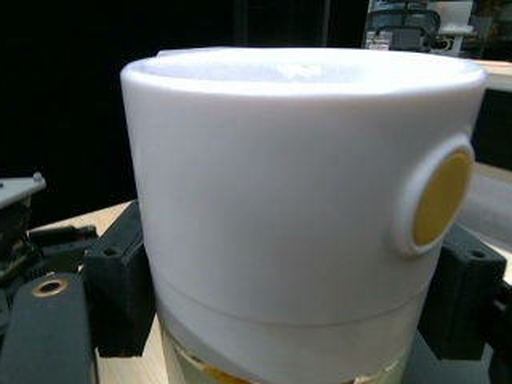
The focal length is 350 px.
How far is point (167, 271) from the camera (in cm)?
6.5
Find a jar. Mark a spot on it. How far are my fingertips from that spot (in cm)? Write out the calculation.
Where the fingertips would meet: pixel (270, 212), depth ≈ 11.2 cm
Jar: pixel (288, 199), depth ≈ 4.9 cm
Forward = object depth − fingertip depth = 4.9 − 11.2 = -6.3 cm
Right of the fingertips ≈ -0.2 cm
Down from the fingertips ≈ -0.6 cm
Distance = √(forward² + right² + down²) = √((-6.3)² + (-0.2)² + (-0.6)²) = 6.3 cm
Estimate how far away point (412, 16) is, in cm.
234.5
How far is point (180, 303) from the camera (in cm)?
6.6
